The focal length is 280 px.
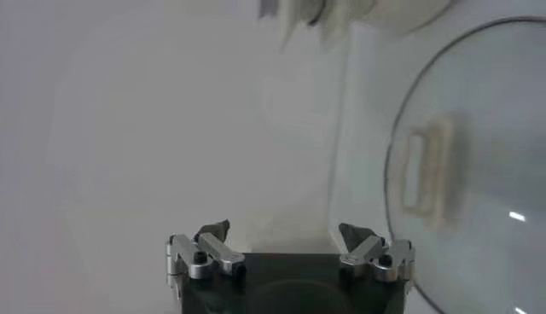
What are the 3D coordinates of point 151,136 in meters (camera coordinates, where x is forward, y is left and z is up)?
(0.665, 0.293, 0.052)

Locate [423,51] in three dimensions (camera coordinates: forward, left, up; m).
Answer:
(0.367, -0.197, 0.140)

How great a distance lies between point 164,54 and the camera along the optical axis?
2.098ft

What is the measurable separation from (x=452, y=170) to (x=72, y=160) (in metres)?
0.77

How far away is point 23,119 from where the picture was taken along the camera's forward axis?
2.097ft

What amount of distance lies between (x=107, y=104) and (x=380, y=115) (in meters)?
0.60

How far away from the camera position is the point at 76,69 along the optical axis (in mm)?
626

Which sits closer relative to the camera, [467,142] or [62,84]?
[467,142]

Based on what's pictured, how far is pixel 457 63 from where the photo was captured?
12.13 inches

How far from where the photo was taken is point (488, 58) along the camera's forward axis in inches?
10.61

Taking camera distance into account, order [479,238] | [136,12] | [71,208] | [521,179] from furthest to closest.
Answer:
[71,208] > [136,12] > [479,238] > [521,179]

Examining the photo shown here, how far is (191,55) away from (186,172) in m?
0.28

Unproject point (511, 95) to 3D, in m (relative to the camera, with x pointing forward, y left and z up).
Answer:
(0.246, -0.210, 0.056)

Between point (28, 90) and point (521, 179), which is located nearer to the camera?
point (521, 179)

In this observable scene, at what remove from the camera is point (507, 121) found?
0.813ft

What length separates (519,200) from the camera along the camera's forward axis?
0.23 meters

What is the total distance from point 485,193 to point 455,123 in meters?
0.08

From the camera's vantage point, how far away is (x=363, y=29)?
566mm

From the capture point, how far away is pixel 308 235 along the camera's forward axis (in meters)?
0.72

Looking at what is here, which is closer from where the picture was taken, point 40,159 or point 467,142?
point 467,142

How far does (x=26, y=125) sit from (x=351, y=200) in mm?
754

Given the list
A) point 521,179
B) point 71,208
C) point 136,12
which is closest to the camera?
point 521,179

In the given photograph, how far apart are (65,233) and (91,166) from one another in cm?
18.6
